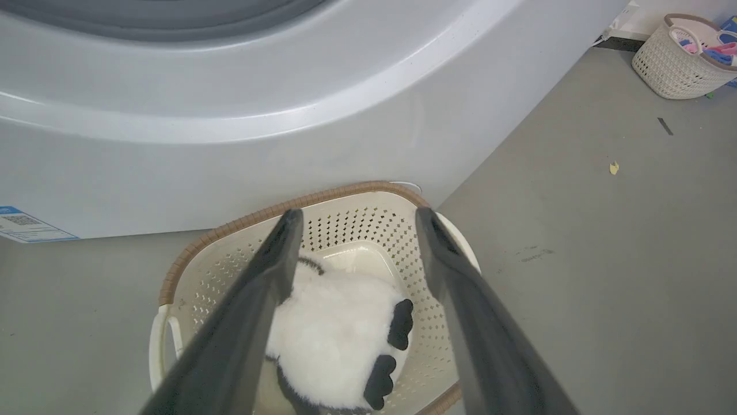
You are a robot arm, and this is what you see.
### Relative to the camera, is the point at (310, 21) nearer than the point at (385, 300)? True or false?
True

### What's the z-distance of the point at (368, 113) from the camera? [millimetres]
239 millimeters

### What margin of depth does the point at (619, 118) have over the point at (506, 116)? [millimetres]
467 millimeters

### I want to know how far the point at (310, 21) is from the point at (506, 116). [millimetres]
201 millimeters

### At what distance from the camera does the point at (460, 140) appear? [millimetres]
298 millimeters

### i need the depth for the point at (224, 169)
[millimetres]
282 millimeters

